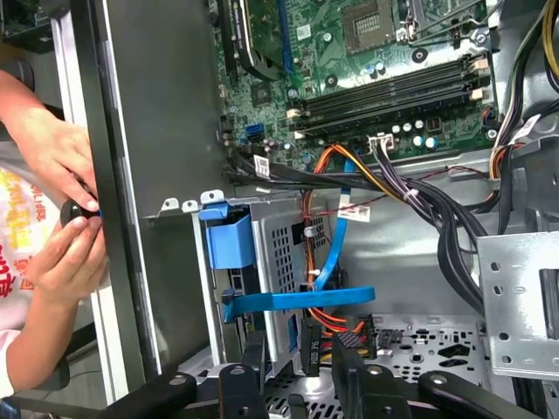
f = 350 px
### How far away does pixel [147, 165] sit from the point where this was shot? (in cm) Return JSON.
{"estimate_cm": 24.6}

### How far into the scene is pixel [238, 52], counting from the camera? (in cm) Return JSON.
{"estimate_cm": 27.6}

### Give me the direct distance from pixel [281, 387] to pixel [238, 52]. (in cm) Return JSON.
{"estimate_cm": 25.3}

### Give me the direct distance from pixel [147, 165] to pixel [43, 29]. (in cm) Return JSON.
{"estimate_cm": 186.0}

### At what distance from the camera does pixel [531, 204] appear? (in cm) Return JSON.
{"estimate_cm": 19.2}

